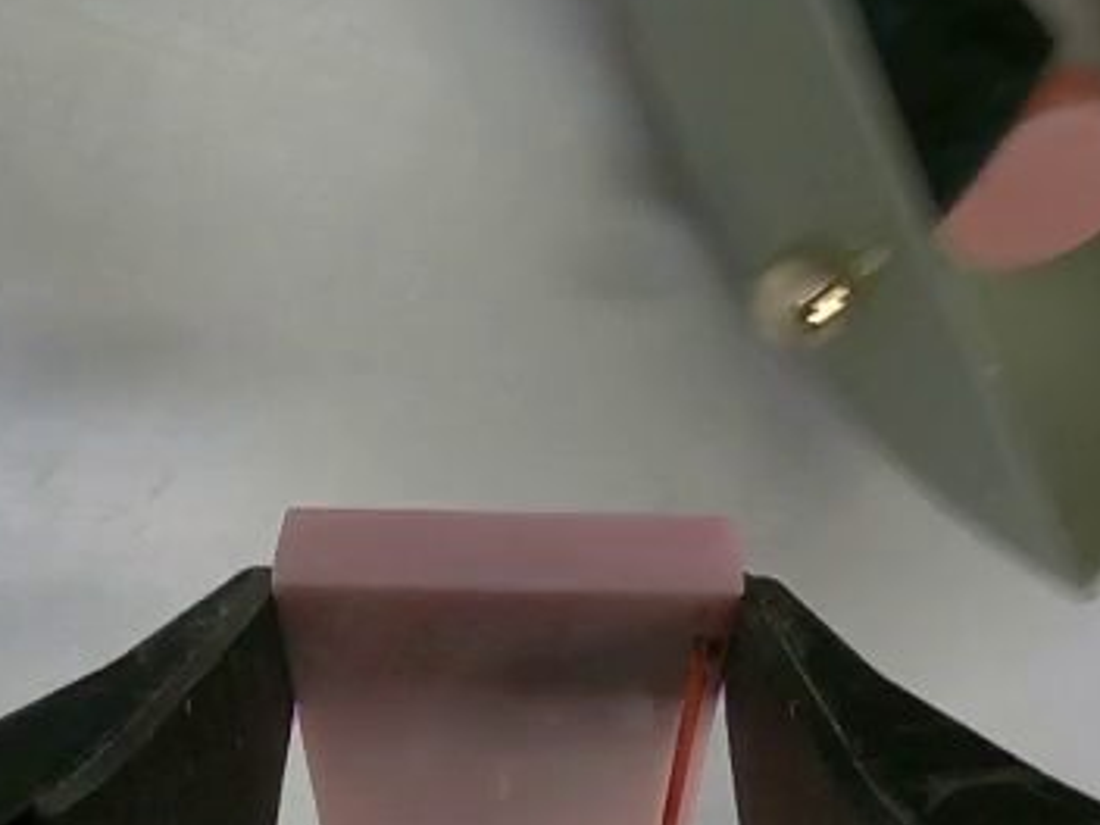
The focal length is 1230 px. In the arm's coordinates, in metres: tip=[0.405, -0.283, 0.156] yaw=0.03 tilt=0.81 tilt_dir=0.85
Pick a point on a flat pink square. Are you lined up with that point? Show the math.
Flat pink square: at (507, 701)
Where the gripper would land, going straight down: (510, 599)
Error right in the image ≈ -0.002 m
Error up in the image ≈ -0.012 m
Image right, in the arm's axes = (cos(yaw), sin(yaw)) = (cos(0.03), sin(0.03)) = (1.000, 0.030)
Image up, in the arm's axes = (-sin(yaw), cos(yaw)) = (-0.030, 1.000)
Move = error right * image right + error up * image up = -0.002 * (1.000, 0.030) + (-0.012) * (-0.030, 1.000) = (-0.002, -0.012) m
New position = tip + move = (0.405, -0.283) + (-0.002, -0.012) = (0.403, -0.295) m
Length of the move = sqrt((-0.002)^2 + (-0.012)^2) = 0.012 m
Lined up (within 0.02 m)? 0.012 < 0.02, so yes
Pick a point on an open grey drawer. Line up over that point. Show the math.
Open grey drawer: at (923, 404)
Where the gripper would land, going straight down: (510, 599)
Error right in the image ≈ 0.167 m
Error up in the image ≈ -0.020 m, after correcting for the viewing angle (in raw pixels, the point is above the landing spot)
Image right, in the arm's axes = (cos(yaw), sin(yaw)) = (cos(0.03), sin(0.03)) = (1.000, 0.030)
Image up, in the arm's axes = (-sin(yaw), cos(yaw)) = (-0.030, 1.000)
Move = error right * image right + error up * image up = 0.167 * (1.000, 0.030) + (-0.020) * (-0.030, 1.000) = (0.168, -0.015) m
New position = tip + move = (0.405, -0.283) + (0.168, -0.015) = (0.573, -0.298) m
Length of the move = sqrt(0.168^2 + (-0.015)^2) = 0.169 m
Lined up before moving (within 0.02 m)? 0.169 >= 0.02, so no
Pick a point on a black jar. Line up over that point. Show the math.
Black jar: at (939, 14)
Where the gripper would land, going straight down: (510, 599)
Error right in the image ≈ 0.156 m
Error up in the image ≈ 0.071 m
Image right, in the arm's axes = (cos(yaw), sin(yaw)) = (cos(0.03), sin(0.03)) = (1.000, 0.030)
Image up, in the arm's axes = (-sin(yaw), cos(yaw)) = (-0.030, 1.000)
Move = error right * image right + error up * image up = 0.156 * (1.000, 0.030) + 0.071 * (-0.030, 1.000) = (0.154, 0.076) m
New position = tip + move = (0.405, -0.283) + (0.154, 0.076) = (0.559, -0.207) m
Length of the move = sqrt(0.154^2 + 0.076^2) = 0.172 m
Lined up before moving (within 0.02 m)? 0.172 >= 0.02, so no
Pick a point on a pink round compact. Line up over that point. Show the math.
Pink round compact: at (1048, 170)
Where the gripper would land, going straight down: (510, 599)
Error right in the image ≈ 0.206 m
Error up in the image ≈ 0.035 m
Image right, in the arm's axes = (cos(yaw), sin(yaw)) = (cos(0.03), sin(0.03)) = (1.000, 0.030)
Image up, in the arm's axes = (-sin(yaw), cos(yaw)) = (-0.030, 1.000)
Move = error right * image right + error up * image up = 0.206 * (1.000, 0.030) + 0.035 * (-0.030, 1.000) = (0.205, 0.041) m
New position = tip + move = (0.405, -0.283) + (0.205, 0.041) = (0.610, -0.242) m
Length of the move = sqrt(0.205^2 + 0.041^2) = 0.209 m
Lined up before moving (within 0.02 m)? 0.209 >= 0.02, so no
